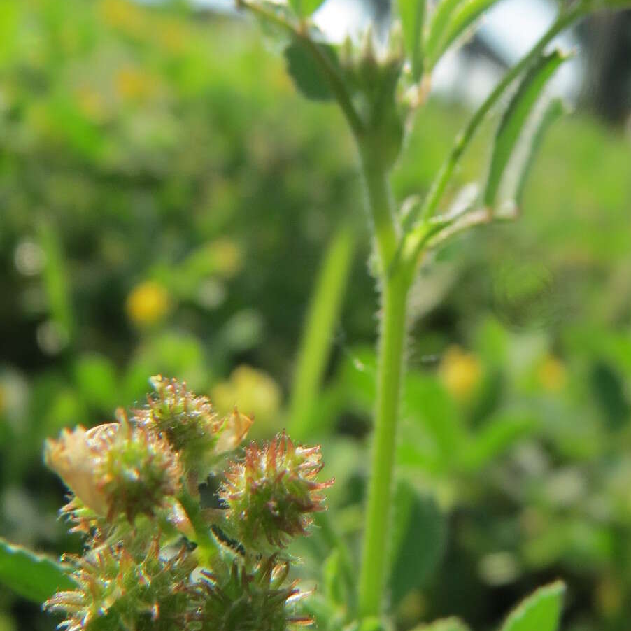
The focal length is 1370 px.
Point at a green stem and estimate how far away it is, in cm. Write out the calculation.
Position in the image: (387, 380)
Edges: (371, 145), (379, 611)
Size in pixels = sqrt((379 - 371)**2 + (611 - 145)**2) = 466 px
Real size ~ 2.3 cm
Distance from the camera = focal length * real size / size in pixels = 1370 * 2.3 / 466 = 6.8 cm
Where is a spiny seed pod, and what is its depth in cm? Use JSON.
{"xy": [125, 611], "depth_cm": 5.3}
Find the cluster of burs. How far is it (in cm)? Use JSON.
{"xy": [184, 547], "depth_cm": 5.8}
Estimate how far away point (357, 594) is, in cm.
7.0
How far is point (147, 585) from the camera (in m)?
0.05
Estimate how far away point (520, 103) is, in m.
0.07
